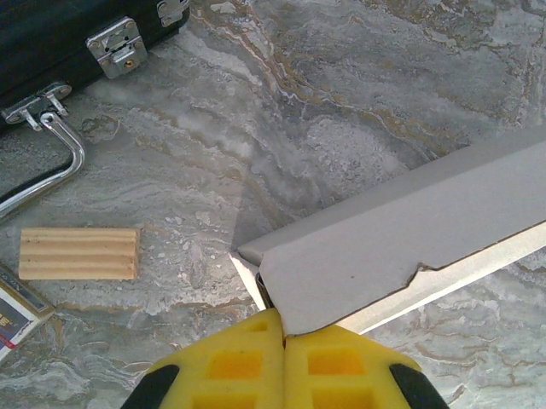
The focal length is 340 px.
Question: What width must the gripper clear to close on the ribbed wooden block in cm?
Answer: 2.9

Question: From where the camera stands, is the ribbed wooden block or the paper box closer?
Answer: paper box

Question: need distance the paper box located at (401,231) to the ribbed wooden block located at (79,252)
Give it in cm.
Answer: 17.5

